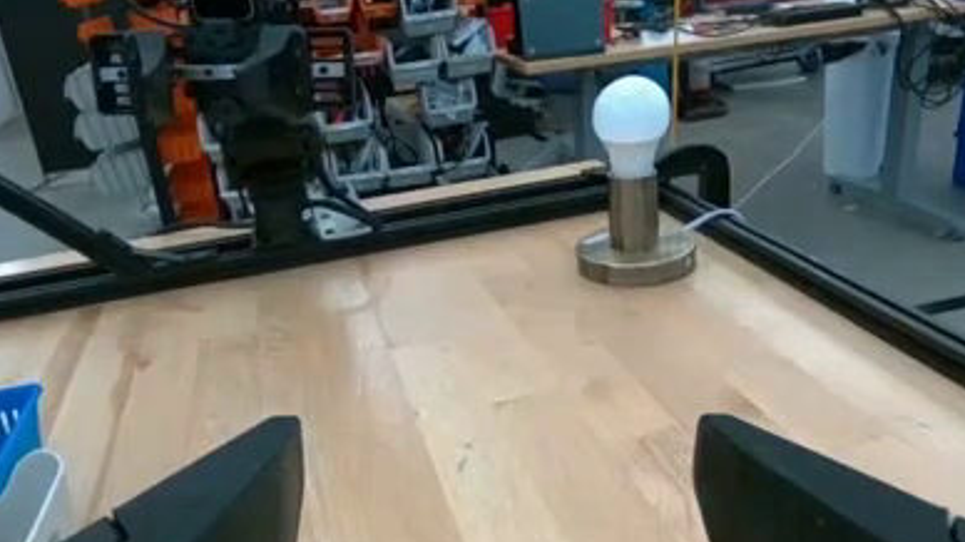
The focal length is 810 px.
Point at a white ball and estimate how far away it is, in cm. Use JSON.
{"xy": [632, 103], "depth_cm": 60.9}
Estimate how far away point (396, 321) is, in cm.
63.5
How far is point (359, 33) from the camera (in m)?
2.293
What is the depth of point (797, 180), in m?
3.476
